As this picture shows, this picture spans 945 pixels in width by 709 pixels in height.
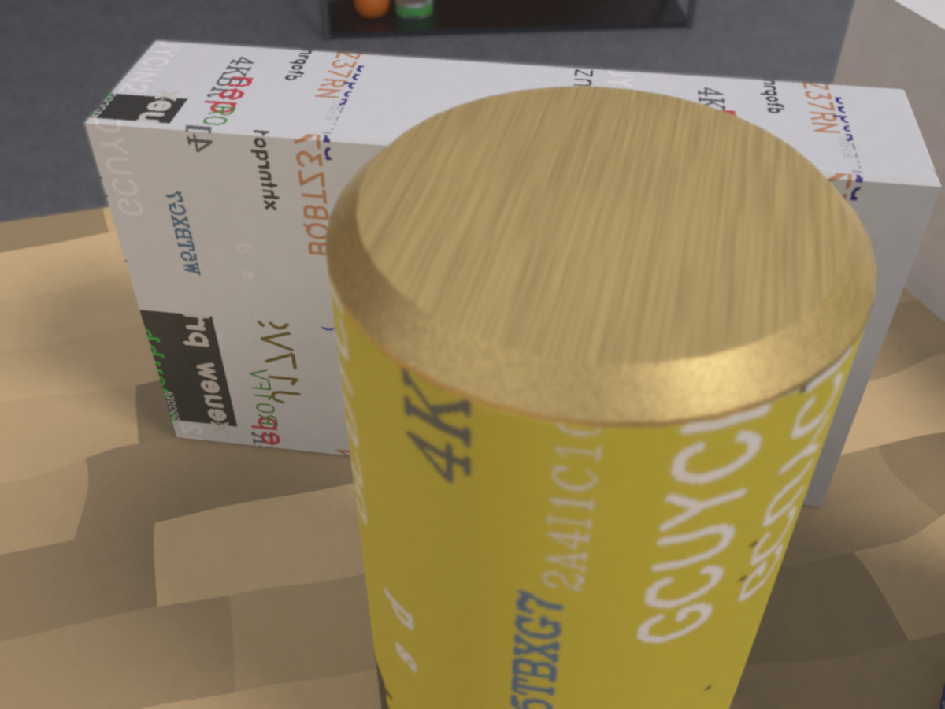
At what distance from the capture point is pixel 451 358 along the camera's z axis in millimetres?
100

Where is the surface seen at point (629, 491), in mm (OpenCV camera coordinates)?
(17, 14, 103)

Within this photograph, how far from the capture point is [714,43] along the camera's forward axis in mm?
2211

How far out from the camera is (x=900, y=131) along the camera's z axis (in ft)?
0.62

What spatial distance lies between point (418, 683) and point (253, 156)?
105mm

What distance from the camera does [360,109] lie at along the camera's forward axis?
196 millimetres

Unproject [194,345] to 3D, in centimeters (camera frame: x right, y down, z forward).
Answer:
(-6.5, -0.2, 23.1)

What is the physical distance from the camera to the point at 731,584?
0.403 ft

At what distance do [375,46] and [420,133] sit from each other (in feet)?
7.16

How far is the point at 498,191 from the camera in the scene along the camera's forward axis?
0.12m

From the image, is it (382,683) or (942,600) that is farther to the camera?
(942,600)

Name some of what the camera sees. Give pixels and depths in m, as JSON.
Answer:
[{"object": "can", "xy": [585, 392], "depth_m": 0.097}]

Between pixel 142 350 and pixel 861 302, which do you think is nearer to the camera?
pixel 861 302

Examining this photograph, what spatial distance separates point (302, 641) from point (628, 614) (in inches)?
4.40

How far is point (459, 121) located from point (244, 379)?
0.402ft

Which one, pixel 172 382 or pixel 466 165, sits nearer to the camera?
pixel 466 165

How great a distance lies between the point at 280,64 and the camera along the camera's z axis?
21.0 centimetres

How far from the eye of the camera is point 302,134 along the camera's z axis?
0.19 meters
